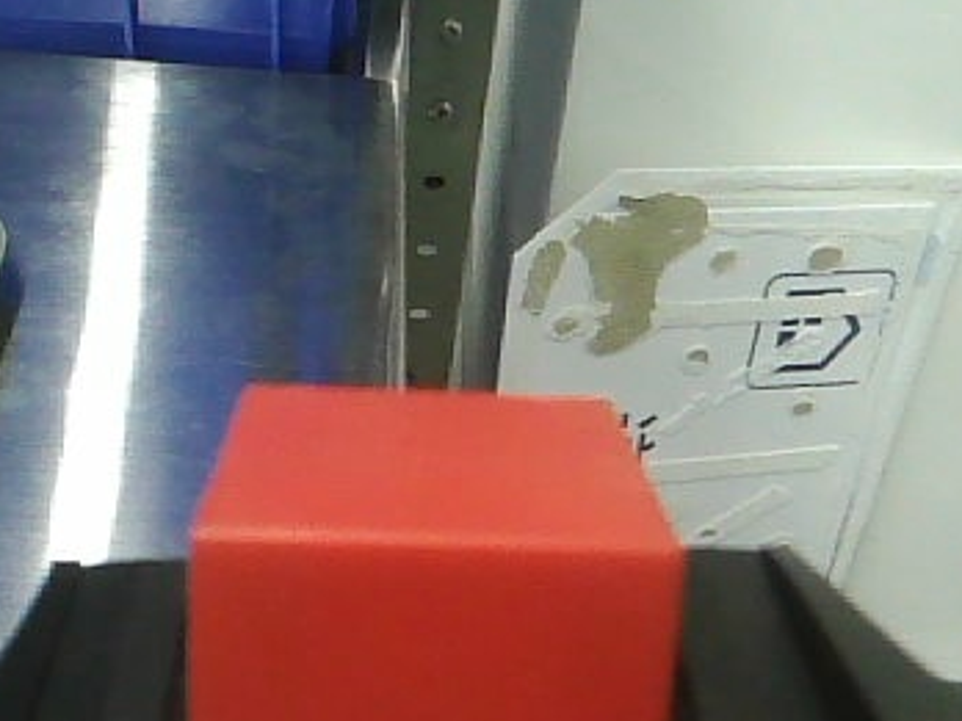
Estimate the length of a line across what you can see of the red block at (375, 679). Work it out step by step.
True span ~ 3.2 cm
Endpoints: (190, 672), (671, 691)
Span in pixels = sqrt((671 - 190)**2 + (691 - 672)**2) = 481 px
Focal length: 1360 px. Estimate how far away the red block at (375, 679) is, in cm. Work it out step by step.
Depth = focal length * true span / span in pixels = 1360 * 3.2 / 481 = 9.0 cm
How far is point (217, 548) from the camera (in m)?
0.09
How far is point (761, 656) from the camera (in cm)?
9.9
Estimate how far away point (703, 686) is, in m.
0.10
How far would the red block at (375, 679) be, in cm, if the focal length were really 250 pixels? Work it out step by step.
Depth = focal length * true span / span in pixels = 250 * 3.2 / 481 = 1.7 cm
